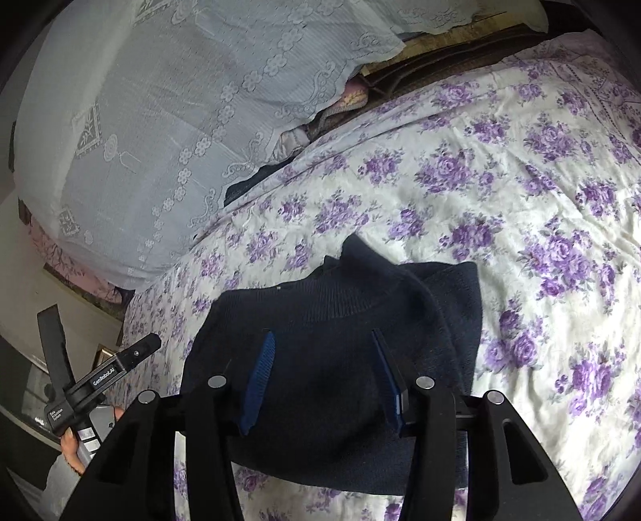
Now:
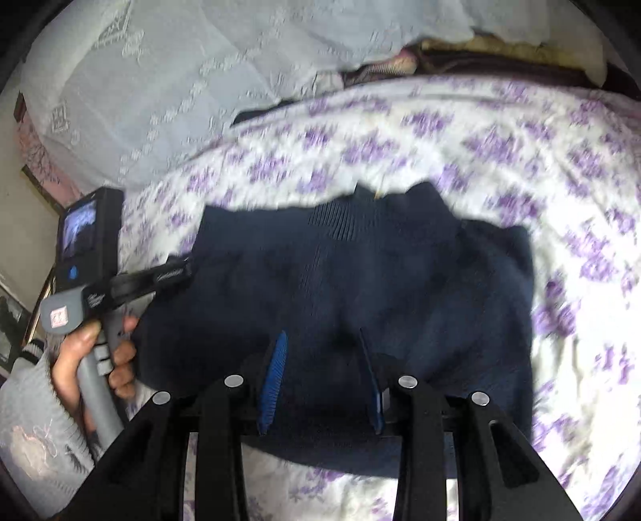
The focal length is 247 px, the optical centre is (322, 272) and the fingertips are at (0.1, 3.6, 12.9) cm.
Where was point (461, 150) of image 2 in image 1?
[416, 186]
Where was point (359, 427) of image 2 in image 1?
[345, 458]
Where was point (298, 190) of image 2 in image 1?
[287, 265]
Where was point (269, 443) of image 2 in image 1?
[285, 470]
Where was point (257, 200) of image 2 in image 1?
[259, 280]
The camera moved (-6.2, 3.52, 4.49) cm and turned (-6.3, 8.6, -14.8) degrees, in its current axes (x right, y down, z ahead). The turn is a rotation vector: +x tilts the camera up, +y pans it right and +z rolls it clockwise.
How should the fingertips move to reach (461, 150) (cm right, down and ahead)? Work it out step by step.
Same point in image 1: (416, 186)
Lens distortion: too large to triangulate
Depth by eye ≈ 22.6 cm
Right of the camera ≈ 16.0 cm
Down from the camera ≈ -14.1 cm
Offset = (right, down, depth) − fingertips = (16.0, -14.1, 22.6) − (0.1, 3.6, 12.9) = (15.9, -17.7, 9.7) cm
Between the fingers? no
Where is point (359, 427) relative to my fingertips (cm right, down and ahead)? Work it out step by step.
Same point in image 1: (345, 458)
Lens distortion: too large to triangulate
Depth by eye ≈ 11.4 cm
Right of the camera ≈ 2.0 cm
Down from the camera ≈ 8.4 cm
Offset = (right, down, depth) − fingertips = (2.0, 8.4, 11.4) − (0.1, 3.6, 12.9) = (1.9, 4.8, -1.5) cm
Between the fingers? no
